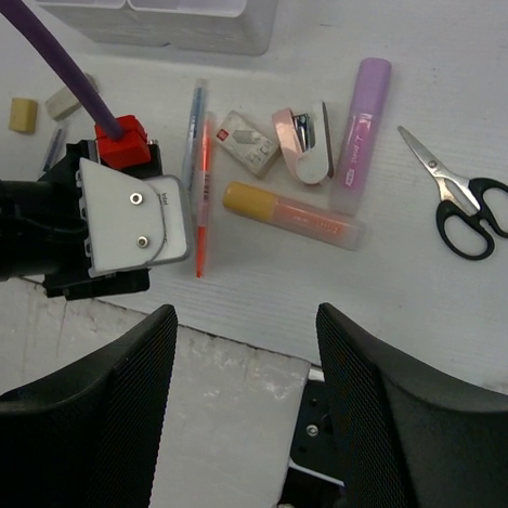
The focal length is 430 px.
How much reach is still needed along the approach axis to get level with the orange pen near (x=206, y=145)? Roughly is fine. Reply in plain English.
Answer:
Moving straight along its axis, the tool tip reaches the level of the orange pen near (x=206, y=145) after 23 centimeters.
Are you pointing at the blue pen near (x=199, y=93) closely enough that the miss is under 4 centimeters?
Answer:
Nope
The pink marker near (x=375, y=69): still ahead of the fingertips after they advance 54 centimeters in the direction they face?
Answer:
Nope
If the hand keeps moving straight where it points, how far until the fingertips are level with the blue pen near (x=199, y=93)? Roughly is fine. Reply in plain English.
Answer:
Along the gripper's pointing direction, the blue pen near (x=199, y=93) lies ahead of the fingertips by 26 centimeters.
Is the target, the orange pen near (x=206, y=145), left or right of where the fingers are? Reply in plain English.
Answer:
Relative to the gripper, the orange pen near (x=206, y=145) is on the left.
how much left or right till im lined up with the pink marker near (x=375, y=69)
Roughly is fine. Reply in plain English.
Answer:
The left/right displacement of the pink marker near (x=375, y=69) relative to the tool tip is 9 centimeters right.
